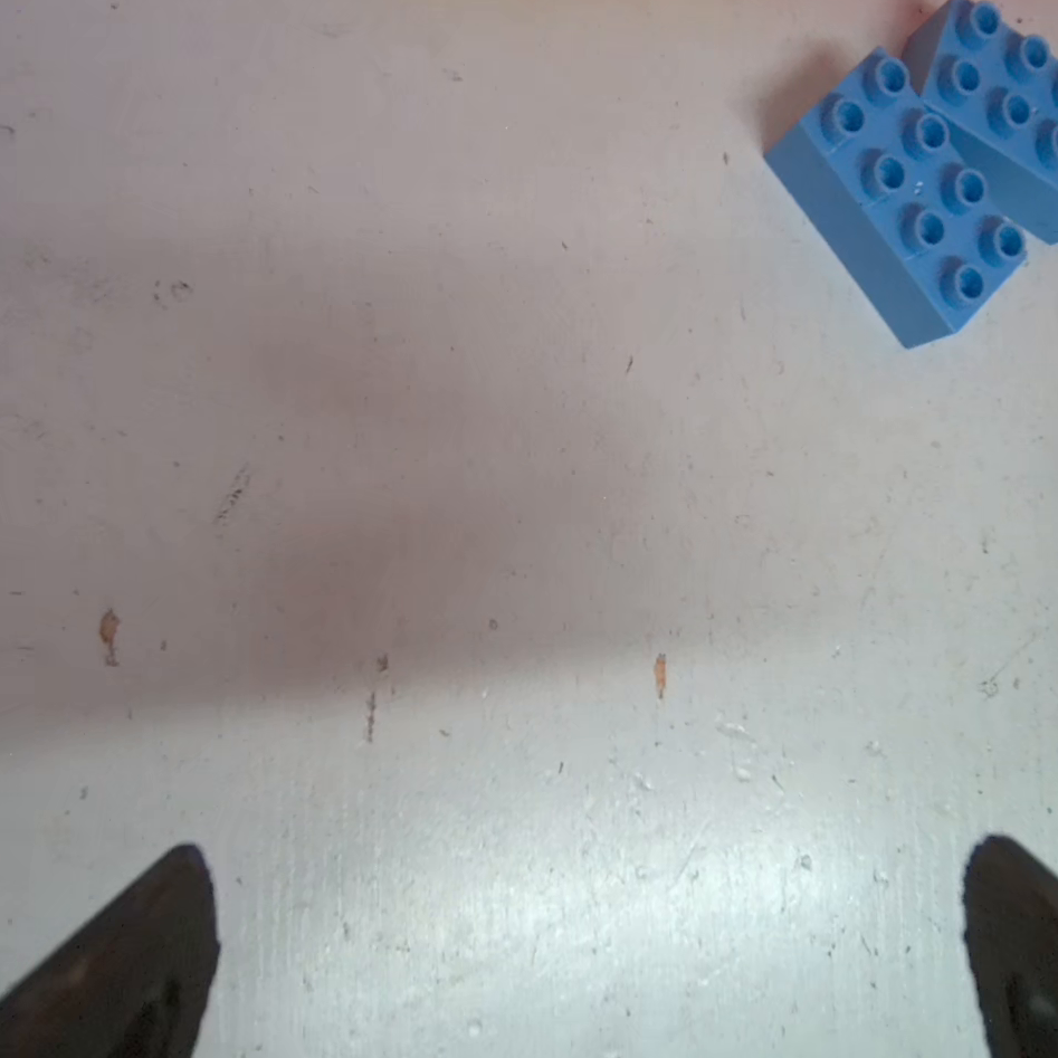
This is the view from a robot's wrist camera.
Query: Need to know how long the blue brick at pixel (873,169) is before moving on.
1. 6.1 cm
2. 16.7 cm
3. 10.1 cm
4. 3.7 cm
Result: 1.
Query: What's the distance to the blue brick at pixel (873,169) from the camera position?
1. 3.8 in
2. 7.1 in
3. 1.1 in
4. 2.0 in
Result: 2.
